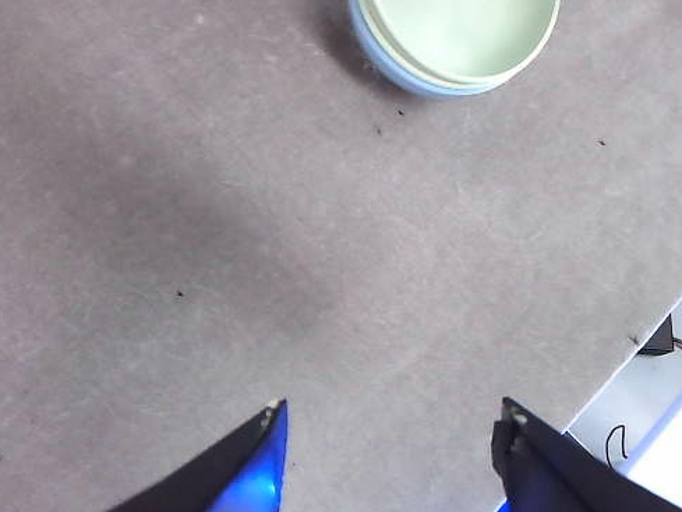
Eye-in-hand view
1. Tell me how far the end effector's fingertips are from the stacked bowls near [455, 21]. Give it in mm. A rough figure will do.
The separation between the fingertips and the stacked bowls measures 390 mm.
